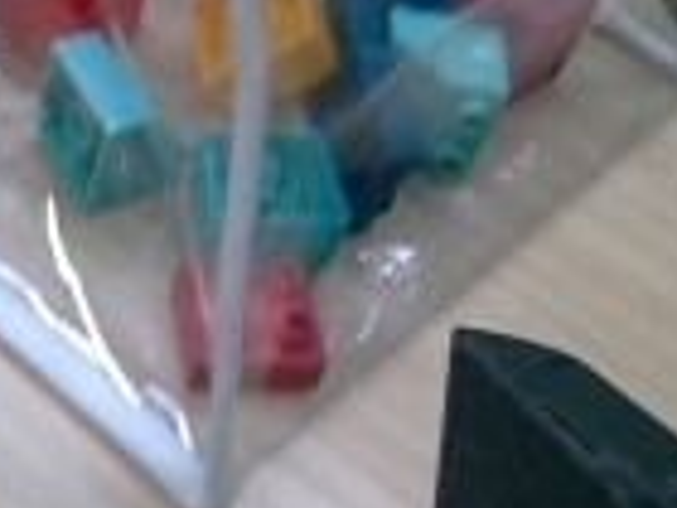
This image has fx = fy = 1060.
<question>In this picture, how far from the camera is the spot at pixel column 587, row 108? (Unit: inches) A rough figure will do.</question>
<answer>14</answer>
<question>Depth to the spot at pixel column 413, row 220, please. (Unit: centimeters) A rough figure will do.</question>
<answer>30</answer>
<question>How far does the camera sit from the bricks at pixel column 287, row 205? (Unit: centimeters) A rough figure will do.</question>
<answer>26</answer>
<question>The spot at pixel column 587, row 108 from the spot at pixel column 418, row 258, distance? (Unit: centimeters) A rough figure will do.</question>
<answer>10</answer>
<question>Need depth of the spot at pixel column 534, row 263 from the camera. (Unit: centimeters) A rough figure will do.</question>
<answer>30</answer>
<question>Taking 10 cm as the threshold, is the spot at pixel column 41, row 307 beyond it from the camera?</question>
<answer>Yep.</answer>
